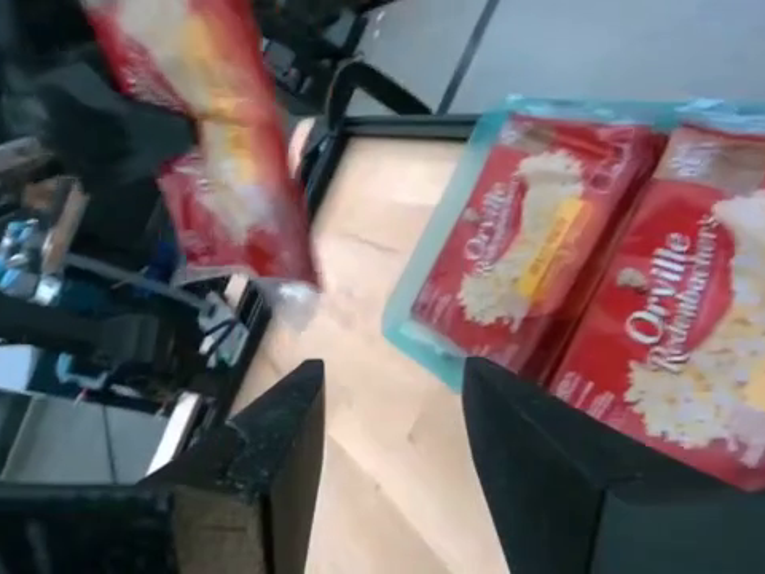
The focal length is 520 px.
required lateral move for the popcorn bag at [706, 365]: right
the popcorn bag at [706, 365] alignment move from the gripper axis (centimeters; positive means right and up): (14.6, -5.1)
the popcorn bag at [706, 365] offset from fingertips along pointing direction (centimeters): 9.7
